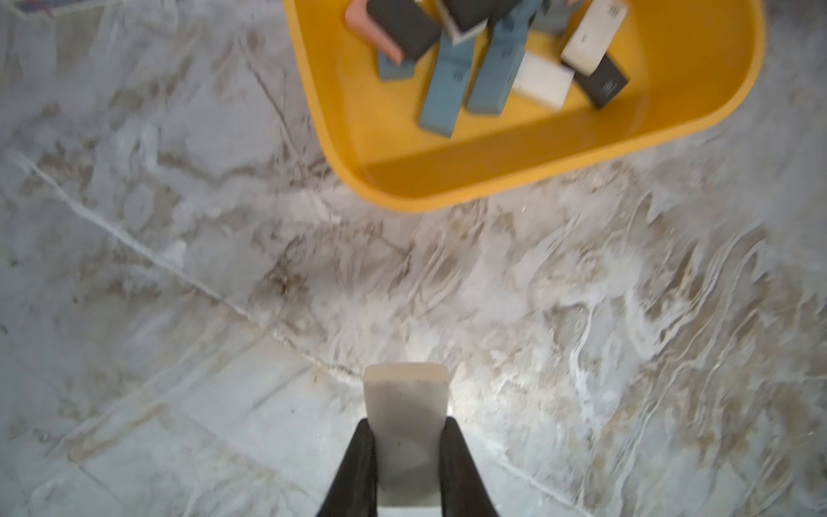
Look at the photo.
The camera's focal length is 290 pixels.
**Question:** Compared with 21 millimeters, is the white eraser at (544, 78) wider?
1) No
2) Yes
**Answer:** 2)

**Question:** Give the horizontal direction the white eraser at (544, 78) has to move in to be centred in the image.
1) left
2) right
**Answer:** 1)

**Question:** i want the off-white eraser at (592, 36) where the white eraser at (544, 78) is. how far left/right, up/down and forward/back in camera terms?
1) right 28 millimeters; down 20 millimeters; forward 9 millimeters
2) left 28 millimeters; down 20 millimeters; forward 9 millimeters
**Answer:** 2)

